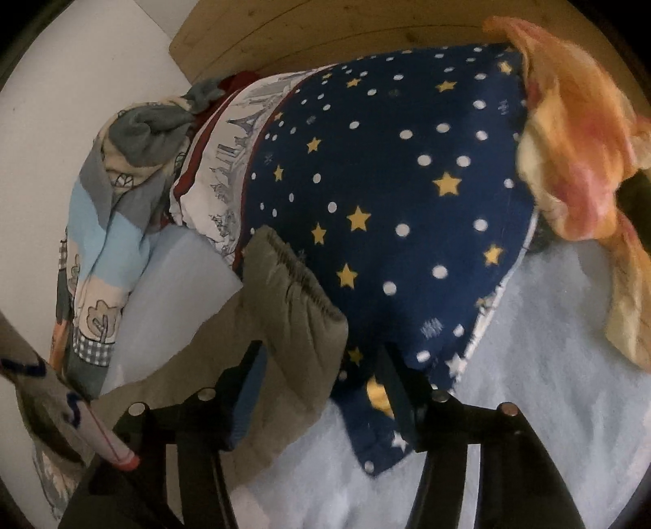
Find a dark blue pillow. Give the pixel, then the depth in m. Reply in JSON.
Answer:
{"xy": [390, 195], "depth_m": 0.132}

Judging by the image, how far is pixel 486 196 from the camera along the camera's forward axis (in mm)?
111

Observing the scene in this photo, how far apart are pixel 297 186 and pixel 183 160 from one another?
1.295 feet

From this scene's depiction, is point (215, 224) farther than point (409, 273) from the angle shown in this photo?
Yes

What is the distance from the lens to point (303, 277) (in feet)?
0.527

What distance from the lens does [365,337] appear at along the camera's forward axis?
0.495 feet

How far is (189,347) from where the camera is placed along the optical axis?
239 mm

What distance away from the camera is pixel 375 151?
0.454ft

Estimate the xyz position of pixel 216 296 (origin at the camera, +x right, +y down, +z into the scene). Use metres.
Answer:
(-0.129, 0.021, 0.288)

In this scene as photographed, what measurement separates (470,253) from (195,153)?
0.459m

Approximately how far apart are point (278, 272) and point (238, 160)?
7.45 inches

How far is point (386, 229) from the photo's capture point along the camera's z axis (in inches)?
5.25

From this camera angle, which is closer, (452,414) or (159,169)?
(452,414)

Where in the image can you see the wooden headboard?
(325, 29)

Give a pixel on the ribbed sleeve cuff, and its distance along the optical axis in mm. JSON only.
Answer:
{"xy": [296, 285], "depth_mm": 159}

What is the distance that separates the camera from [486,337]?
0.446ft

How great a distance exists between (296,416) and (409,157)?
0.610 feet

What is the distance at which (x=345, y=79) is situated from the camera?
165mm

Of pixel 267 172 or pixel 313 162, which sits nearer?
pixel 313 162

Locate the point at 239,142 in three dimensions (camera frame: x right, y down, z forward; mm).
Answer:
(-107, -178, 276)

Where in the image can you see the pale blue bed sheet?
(549, 407)
